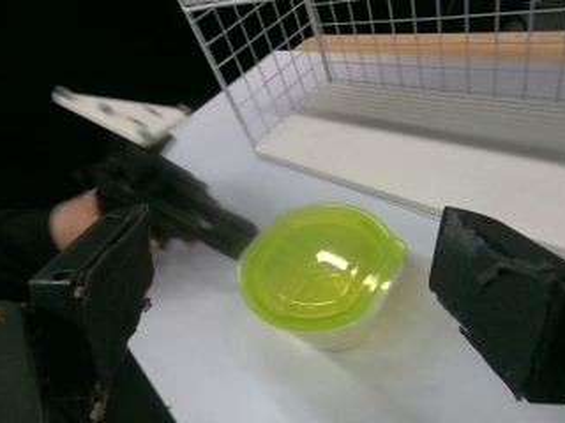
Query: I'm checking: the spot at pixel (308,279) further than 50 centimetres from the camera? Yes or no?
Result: no
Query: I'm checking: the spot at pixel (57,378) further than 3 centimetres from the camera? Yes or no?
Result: yes
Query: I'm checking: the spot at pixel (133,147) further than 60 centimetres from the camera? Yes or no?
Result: no
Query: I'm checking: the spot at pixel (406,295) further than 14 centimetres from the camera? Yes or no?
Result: yes
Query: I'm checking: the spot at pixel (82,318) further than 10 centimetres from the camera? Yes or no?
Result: no
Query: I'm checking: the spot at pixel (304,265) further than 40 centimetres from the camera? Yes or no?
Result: no
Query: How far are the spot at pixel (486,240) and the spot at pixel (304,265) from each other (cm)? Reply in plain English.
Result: It comes to 19.6 centimetres.
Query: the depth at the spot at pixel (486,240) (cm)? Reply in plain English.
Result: The camera is 8.0 centimetres from the spot at pixel (486,240).
